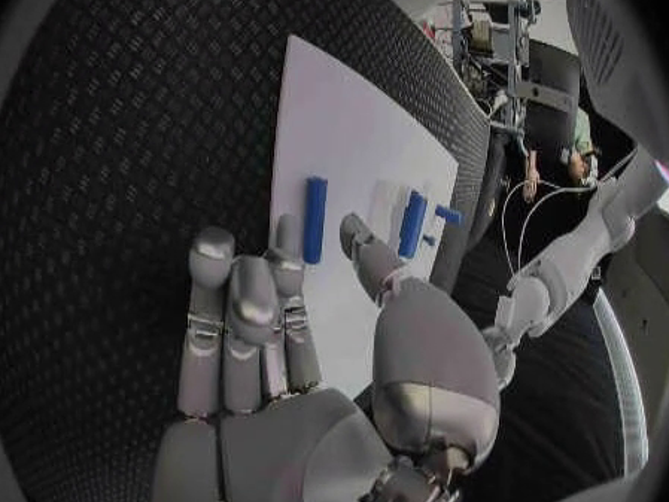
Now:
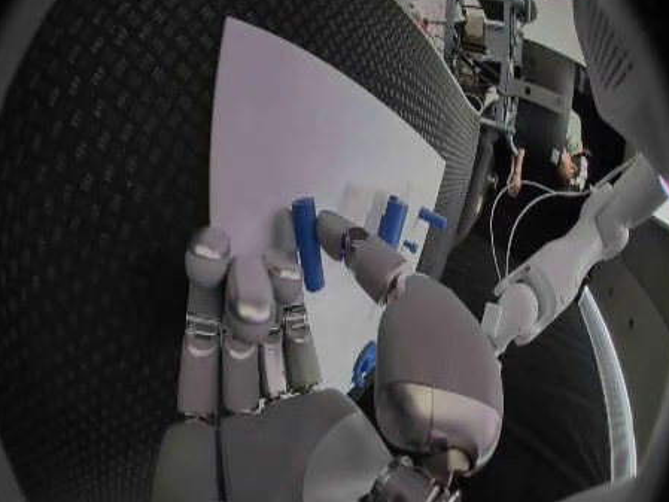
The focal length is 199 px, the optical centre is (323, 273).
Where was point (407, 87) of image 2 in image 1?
[419, 92]
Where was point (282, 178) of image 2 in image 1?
[321, 169]
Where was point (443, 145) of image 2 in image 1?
[455, 147]
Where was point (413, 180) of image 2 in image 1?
[430, 179]
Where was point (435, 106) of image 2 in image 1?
[446, 110]
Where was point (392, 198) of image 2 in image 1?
[414, 193]
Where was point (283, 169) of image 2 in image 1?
[322, 161]
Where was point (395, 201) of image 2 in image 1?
[416, 195]
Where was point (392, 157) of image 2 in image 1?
[410, 156]
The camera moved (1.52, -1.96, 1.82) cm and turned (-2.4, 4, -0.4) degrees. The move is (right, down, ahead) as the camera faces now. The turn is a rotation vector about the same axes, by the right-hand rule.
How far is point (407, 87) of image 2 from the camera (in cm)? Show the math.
Same point in image 1: (419, 92)
Lens distortion: too large to triangulate
Depth ≈ 16.9 cm
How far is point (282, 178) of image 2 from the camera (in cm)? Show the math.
Same point in image 1: (321, 169)
Lens distortion: too large to triangulate
Depth ≈ 12.1 cm
